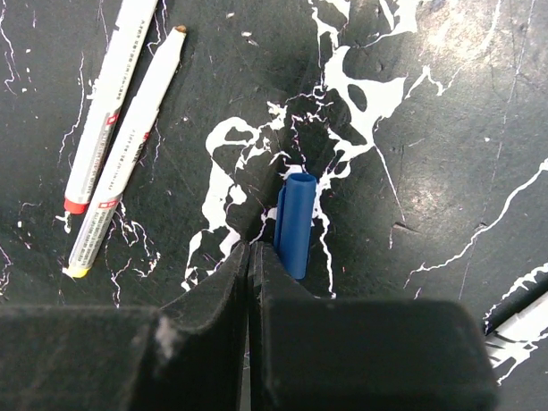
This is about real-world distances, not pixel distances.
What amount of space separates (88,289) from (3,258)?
54 millimetres

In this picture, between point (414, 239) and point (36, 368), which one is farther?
point (414, 239)

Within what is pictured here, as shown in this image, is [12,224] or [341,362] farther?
[12,224]

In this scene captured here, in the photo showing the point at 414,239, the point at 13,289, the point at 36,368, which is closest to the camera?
the point at 36,368

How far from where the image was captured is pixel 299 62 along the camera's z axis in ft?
0.39

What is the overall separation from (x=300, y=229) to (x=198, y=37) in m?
0.08

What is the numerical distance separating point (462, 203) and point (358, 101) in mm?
52

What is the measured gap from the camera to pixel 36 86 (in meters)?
0.14

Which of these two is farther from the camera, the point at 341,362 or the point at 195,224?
the point at 195,224

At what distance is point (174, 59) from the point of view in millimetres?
121

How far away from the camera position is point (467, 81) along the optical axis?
0.358 feet

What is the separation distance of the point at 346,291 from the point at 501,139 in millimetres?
81

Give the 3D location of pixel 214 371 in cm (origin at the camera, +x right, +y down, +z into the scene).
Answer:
(-0.9, 2.6, 5.5)

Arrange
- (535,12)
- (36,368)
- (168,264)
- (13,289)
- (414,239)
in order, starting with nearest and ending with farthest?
(36,368) < (535,12) < (414,239) < (168,264) < (13,289)

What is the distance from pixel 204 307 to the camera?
0.253 feet

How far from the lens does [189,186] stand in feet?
0.48

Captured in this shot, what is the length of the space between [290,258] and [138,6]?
10.3cm

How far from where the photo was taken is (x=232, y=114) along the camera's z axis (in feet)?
0.43

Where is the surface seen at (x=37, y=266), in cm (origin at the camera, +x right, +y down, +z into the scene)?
(-12.9, 3.4, 18.9)

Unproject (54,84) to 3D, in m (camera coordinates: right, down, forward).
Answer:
(-0.090, -0.049, 0.141)

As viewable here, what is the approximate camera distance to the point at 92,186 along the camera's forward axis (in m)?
0.15

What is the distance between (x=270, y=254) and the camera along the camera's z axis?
0.409 feet

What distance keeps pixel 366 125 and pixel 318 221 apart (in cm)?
4.1
